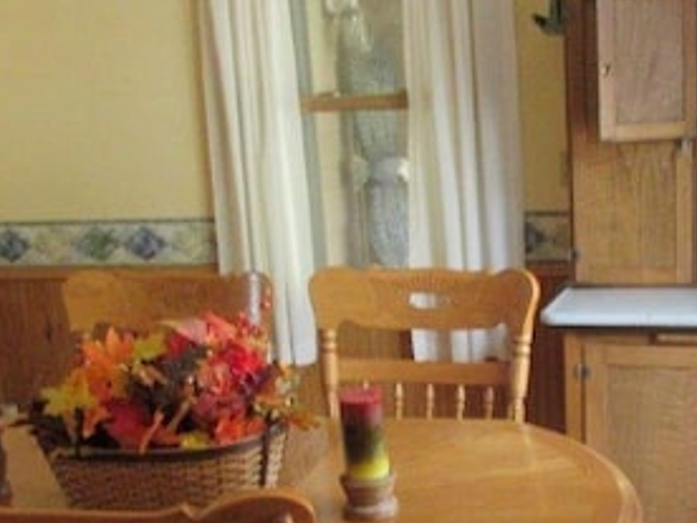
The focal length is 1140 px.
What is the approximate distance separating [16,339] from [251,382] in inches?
109

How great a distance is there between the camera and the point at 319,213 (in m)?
3.91

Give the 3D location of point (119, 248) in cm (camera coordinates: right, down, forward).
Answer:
(-79, -4, 417)

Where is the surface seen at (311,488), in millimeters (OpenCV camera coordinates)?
(-62, 391, 1962)

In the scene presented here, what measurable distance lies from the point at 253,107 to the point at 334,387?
149 cm

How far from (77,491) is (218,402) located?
10.8 inches

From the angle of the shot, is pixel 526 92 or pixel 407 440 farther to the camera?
pixel 526 92

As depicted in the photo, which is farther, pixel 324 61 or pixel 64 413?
pixel 324 61

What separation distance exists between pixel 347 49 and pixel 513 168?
696mm

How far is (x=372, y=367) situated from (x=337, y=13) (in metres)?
1.62

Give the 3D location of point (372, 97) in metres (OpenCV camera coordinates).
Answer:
(0.09, -0.52, 3.76)

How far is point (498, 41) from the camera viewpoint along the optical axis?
3.49 m

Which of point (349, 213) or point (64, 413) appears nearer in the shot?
point (64, 413)

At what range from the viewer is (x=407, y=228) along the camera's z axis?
12.4ft

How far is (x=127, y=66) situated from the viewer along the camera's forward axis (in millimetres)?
4044

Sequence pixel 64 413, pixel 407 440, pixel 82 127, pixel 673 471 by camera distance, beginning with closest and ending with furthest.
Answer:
pixel 64 413 → pixel 407 440 → pixel 673 471 → pixel 82 127

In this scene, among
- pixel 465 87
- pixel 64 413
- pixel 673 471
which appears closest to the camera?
pixel 64 413

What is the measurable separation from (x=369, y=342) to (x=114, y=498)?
2.10 meters

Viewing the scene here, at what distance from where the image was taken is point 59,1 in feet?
13.4

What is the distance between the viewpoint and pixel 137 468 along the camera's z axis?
1.77 meters

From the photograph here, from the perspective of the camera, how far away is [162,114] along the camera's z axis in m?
4.03

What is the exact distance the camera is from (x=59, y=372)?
4.39m

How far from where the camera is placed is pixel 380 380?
102 inches
